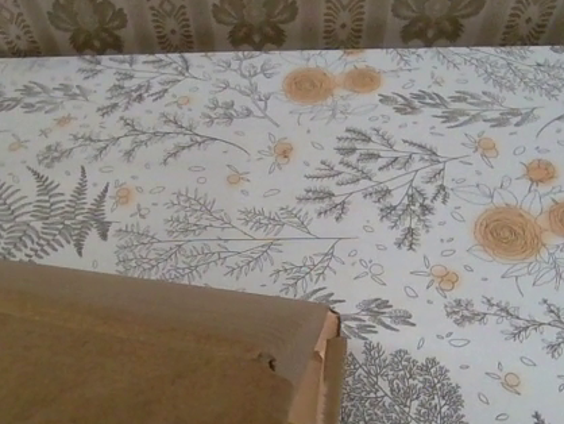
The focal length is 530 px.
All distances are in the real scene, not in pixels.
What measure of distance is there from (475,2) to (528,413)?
0.300m

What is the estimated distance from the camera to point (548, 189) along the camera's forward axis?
0.356m

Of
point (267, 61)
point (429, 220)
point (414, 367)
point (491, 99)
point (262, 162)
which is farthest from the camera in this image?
point (267, 61)

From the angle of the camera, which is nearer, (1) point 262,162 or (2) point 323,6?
(1) point 262,162

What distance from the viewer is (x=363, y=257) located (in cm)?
33.3

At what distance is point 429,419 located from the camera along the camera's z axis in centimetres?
27.8

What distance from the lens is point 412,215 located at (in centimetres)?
34.9

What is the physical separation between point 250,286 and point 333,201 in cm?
8.2

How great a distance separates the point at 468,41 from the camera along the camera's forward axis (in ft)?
1.478

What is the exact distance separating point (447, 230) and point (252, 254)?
12.3 centimetres

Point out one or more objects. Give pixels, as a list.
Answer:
- wall [43, 421]

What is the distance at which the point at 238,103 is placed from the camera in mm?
411

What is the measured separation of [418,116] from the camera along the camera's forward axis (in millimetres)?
395

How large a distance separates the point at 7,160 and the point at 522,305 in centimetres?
36.9

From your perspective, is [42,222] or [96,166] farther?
[96,166]

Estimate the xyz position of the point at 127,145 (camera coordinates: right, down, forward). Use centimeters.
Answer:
(-11.6, -5.0, 39.2)

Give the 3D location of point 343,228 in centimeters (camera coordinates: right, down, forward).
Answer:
(3.9, 1.1, 34.5)

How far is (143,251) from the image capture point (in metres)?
0.339
